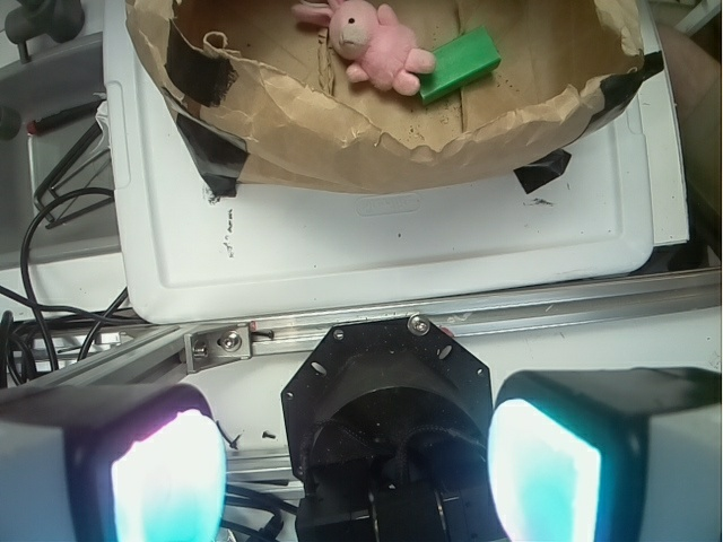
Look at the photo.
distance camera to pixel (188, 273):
11.1 in
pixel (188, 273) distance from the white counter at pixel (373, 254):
5.6 in
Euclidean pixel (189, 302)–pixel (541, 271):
10.4 in
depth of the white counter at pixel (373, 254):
10.9 in
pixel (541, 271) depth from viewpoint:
10.6 in
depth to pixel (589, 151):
10.7 in
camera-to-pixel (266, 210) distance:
11.1 in
